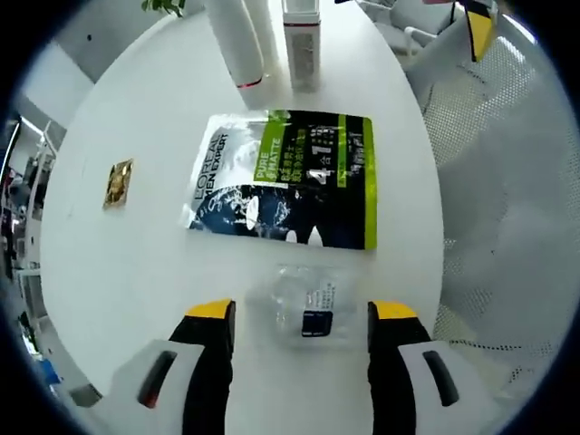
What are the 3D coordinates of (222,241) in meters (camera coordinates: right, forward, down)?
(-0.056, 0.144, 0.019)

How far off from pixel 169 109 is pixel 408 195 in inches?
11.54

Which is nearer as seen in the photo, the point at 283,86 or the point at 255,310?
the point at 255,310

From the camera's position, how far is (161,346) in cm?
5.2

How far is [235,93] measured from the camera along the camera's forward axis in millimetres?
176

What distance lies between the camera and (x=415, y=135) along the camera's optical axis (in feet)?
0.498

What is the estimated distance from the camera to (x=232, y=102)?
17.3 cm

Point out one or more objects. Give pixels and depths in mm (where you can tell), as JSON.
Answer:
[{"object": "little packet", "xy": [304, 305], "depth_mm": 131}, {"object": "round table", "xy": [118, 272]}, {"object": "flat sachet", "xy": [286, 179], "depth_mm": 146}, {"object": "chair", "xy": [507, 181]}]

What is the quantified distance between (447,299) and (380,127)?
17.7 centimetres

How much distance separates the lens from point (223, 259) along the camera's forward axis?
141mm

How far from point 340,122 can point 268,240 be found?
0.120 m

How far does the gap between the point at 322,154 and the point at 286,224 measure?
0.064 m

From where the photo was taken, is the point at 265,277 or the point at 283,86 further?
the point at 283,86

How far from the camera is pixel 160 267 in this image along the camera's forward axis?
0.143 m

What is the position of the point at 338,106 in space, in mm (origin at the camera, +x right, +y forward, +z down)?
(44, 162, -109)

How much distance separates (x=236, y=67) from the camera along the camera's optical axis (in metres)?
0.114

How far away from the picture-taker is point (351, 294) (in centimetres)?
13.0
